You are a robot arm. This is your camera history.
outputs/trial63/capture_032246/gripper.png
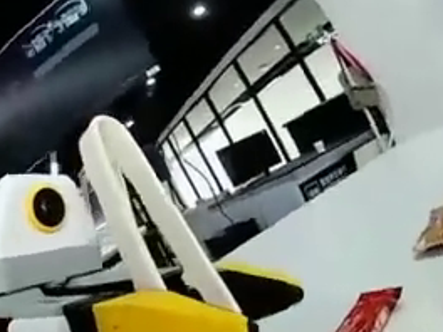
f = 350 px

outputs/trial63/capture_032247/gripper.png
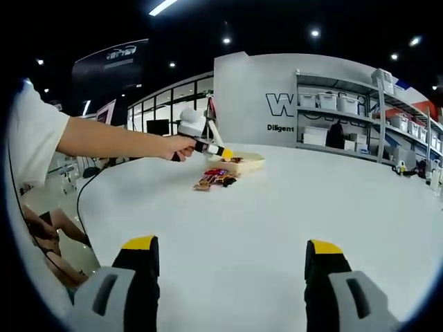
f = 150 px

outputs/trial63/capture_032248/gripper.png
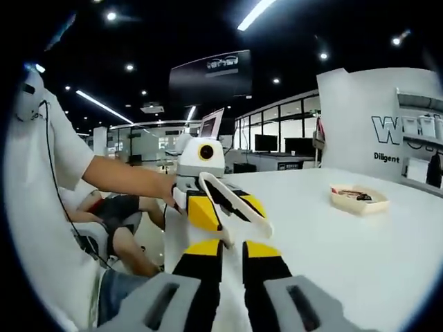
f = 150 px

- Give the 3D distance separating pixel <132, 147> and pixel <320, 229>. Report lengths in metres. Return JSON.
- {"value_m": 5.59}
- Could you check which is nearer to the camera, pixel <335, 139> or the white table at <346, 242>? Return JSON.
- {"value": "white table at <346, 242>"}
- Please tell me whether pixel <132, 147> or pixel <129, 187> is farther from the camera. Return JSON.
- {"value": "pixel <132, 147>"}
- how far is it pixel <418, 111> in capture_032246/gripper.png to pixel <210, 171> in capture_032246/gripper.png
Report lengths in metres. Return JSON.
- {"value_m": 3.28}
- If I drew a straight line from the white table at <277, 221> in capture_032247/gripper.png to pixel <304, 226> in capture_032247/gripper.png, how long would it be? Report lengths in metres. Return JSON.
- {"value_m": 0.04}
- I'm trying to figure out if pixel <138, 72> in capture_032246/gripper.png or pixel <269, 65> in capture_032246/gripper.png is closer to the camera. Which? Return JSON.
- {"value": "pixel <138, 72> in capture_032246/gripper.png"}
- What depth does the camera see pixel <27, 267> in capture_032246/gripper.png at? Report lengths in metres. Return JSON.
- {"value_m": 0.15}
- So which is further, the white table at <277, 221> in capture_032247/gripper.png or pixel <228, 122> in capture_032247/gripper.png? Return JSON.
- {"value": "pixel <228, 122> in capture_032247/gripper.png"}
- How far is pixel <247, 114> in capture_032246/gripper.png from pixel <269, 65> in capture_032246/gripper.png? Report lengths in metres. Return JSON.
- {"value_m": 0.74}
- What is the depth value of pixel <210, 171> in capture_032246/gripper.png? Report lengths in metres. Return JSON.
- {"value_m": 5.18}
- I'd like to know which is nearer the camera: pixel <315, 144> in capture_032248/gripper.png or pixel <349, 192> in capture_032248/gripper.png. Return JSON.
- {"value": "pixel <349, 192> in capture_032248/gripper.png"}
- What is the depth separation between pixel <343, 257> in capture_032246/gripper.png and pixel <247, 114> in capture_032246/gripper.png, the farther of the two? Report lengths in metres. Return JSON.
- {"value_m": 4.22}
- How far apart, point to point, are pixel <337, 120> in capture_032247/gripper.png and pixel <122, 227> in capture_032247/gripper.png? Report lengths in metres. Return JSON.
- {"value_m": 2.89}
